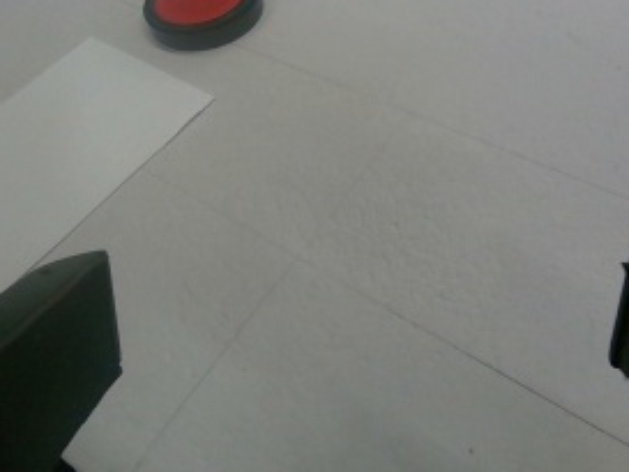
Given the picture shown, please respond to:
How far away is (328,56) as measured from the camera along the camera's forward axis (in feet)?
0.871

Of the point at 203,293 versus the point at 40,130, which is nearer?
the point at 203,293

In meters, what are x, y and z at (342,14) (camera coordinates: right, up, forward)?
(0.016, 0.125, 0.282)

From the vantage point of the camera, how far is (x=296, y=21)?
11.18 inches

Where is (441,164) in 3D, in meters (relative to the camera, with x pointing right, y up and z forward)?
(0.056, 0.032, 0.221)

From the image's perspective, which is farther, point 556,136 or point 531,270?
point 556,136

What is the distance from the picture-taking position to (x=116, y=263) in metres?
0.214

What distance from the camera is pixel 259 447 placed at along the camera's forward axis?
16.9 cm

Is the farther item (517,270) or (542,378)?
(517,270)

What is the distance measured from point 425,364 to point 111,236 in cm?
14.4

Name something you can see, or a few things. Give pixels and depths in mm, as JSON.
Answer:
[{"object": "round black-rimmed red disc", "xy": [203, 3], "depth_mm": 283}]

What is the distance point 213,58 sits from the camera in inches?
10.84

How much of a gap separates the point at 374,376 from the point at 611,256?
0.335 feet

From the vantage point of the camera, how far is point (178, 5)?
285mm

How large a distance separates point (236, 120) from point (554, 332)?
170mm

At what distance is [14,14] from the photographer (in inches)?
12.63

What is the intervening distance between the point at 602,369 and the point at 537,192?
0.246 feet

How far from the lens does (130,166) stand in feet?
0.791
